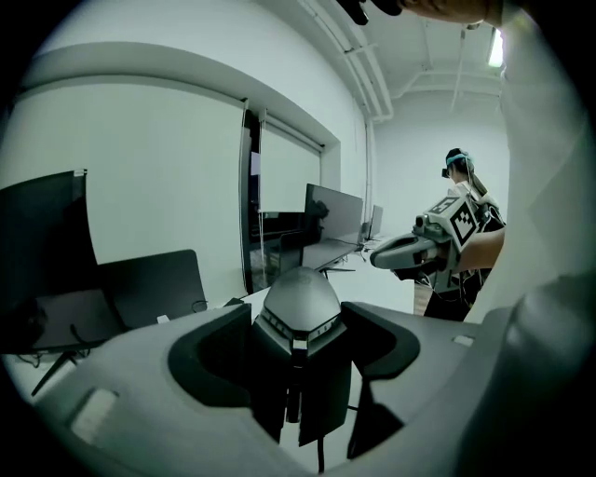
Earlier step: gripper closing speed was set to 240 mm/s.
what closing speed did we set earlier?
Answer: 240 mm/s
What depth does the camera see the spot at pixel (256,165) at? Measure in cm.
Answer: 80.6 cm
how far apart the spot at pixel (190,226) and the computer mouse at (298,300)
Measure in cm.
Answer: 63.1 cm
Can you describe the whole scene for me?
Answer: A fisheye camera looks out over a gripper with dark pads, with a grey computer mouse between them. Several black monitors stand near windows with pale blinds in a white room. On the right, a person wearing headgear stands near another handheld device that has black-and-white markers on it.
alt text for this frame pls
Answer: Fisheye wrist view of a gripper at a computer mouse, with monitors and a person in the background.
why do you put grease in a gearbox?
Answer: It cuts friction and wear between the gear teeth and helps protect them from corrosion.
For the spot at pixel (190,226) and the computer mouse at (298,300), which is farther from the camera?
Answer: the spot at pixel (190,226)
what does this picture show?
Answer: It shows a gripper's view of a computer mouse in a white room with monitors, window blinds and a person wearing headgear.
